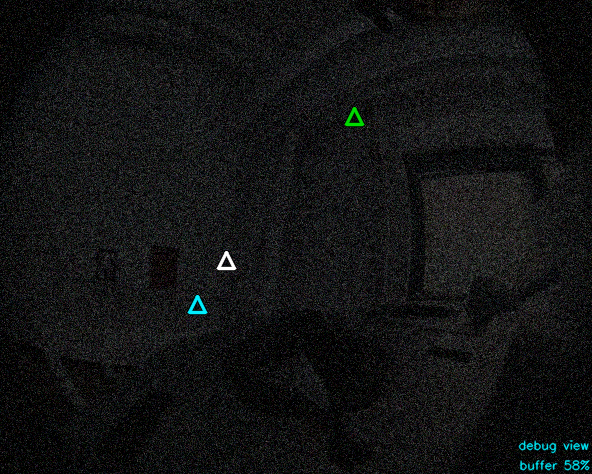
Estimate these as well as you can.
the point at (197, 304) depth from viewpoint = 84.5 centimetres
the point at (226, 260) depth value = 102.5 centimetres
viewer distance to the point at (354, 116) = 70.2 centimetres
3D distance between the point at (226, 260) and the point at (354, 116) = 139.2 centimetres
